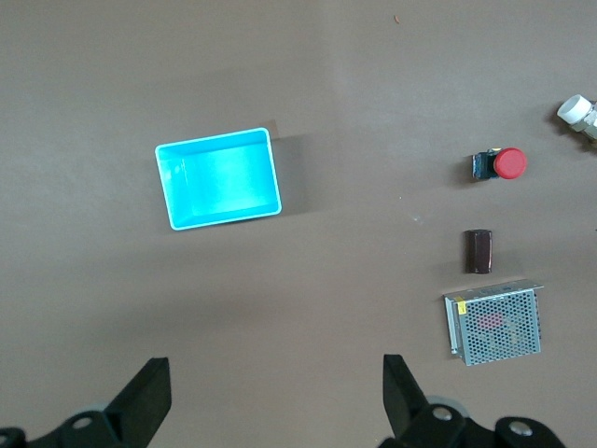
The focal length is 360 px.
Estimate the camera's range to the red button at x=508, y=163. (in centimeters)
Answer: approx. 44.1 cm
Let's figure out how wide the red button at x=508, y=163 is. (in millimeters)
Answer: approx. 39 mm
